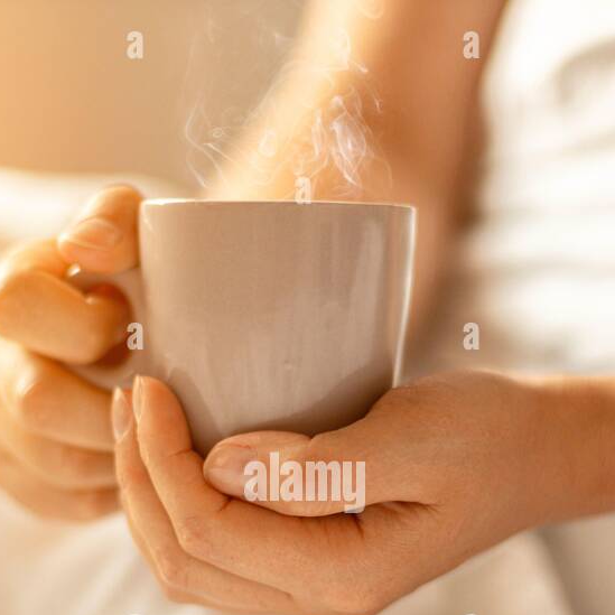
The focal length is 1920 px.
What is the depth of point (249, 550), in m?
0.611
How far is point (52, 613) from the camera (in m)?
0.714
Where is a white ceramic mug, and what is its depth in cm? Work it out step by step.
Pixel: (267, 310)
Edges: (75, 366), (410, 299)
Span in the image = sqrt((410 - 75)^2 + (366 - 299)^2) = 342 px
Physical span: about 10.8 cm
Distance from the camera = focal length * physical span / span in the image = 1920 * 10.8 / 342 = 60.6 cm
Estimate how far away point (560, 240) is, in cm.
76.8
